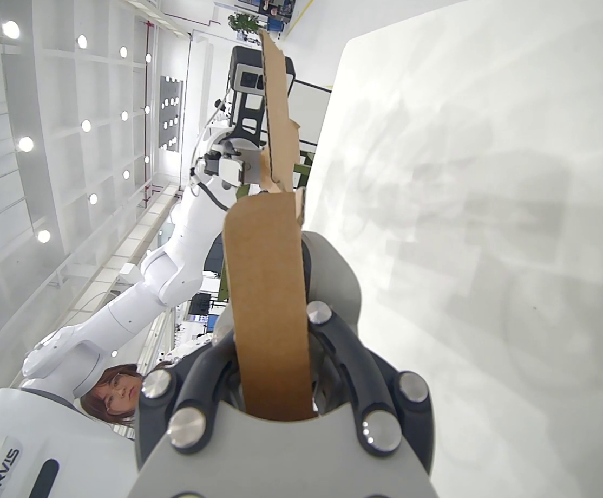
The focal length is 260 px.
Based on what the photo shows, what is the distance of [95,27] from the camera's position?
4.053m

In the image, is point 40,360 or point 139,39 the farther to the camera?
point 139,39

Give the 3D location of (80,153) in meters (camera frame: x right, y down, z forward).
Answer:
(-3.985, -1.735, 4.410)

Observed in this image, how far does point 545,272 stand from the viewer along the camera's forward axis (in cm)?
14.5

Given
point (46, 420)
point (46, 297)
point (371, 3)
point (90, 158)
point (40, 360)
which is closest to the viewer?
point (46, 420)

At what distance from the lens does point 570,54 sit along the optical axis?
13.6 cm

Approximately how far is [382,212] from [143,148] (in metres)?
7.323

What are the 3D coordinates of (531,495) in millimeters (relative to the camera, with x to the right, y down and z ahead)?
(134, 144, 132)

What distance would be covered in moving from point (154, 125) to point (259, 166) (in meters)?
7.099

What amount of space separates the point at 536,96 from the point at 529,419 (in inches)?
8.05

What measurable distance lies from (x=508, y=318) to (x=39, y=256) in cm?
592.8

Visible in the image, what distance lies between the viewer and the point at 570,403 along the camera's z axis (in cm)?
12.3

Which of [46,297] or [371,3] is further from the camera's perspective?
[46,297]

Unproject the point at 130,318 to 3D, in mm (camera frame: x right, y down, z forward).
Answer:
(-354, 142, 525)

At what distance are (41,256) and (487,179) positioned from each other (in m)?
5.935

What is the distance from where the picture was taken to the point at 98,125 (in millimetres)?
4694

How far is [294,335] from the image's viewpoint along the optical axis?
83 millimetres

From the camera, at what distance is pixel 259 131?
34.0cm

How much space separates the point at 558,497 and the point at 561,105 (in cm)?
22.4

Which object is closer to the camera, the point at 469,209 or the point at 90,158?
the point at 469,209

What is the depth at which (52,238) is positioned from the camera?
4200 mm

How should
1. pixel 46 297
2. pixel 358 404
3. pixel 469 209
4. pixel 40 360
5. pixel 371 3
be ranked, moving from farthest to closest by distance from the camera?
pixel 46 297 > pixel 371 3 > pixel 40 360 > pixel 469 209 > pixel 358 404

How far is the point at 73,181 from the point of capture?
4396 mm
